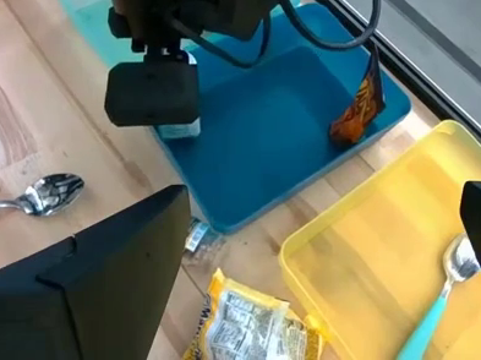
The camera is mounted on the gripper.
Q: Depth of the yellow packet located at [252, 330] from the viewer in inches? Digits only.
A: 13.0
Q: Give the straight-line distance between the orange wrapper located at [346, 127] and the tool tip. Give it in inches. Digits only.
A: 13.1
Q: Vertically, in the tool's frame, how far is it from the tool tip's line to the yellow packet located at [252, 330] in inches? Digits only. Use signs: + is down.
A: +8.2
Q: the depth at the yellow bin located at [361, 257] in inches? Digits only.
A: 16.5
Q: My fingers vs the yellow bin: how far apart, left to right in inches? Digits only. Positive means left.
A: -2.2
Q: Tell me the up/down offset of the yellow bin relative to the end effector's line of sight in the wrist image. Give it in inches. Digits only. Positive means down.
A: +8.3
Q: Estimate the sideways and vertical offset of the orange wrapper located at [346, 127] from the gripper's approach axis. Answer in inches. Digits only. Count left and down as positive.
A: [-1.7, +3.5]
